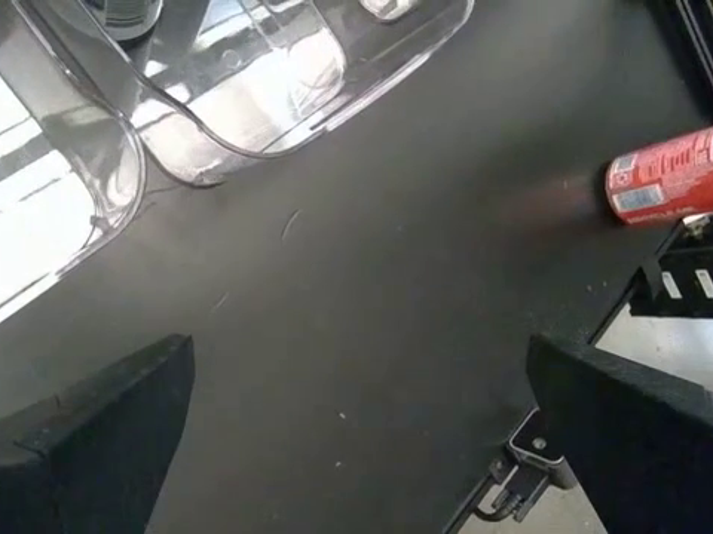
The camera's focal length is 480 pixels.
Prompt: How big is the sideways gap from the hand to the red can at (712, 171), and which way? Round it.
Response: 12 inches right.

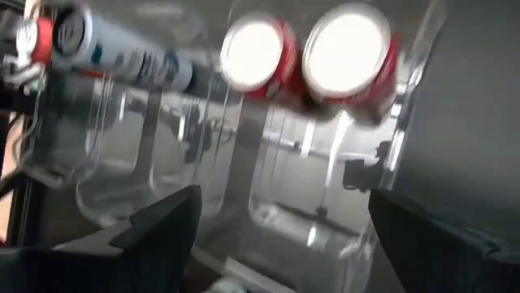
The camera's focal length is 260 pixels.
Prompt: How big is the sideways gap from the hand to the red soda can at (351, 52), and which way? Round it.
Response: 2 inches right.

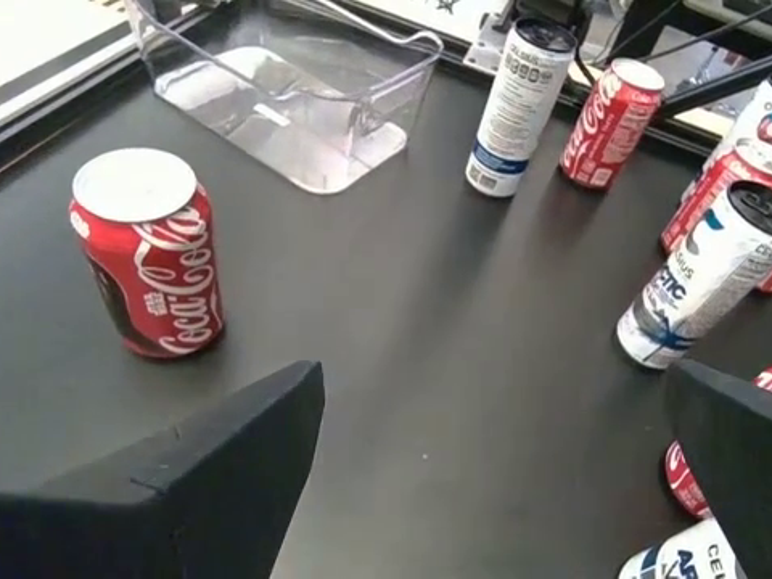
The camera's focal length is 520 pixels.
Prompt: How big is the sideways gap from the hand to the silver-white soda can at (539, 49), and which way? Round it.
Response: 2 inches right.

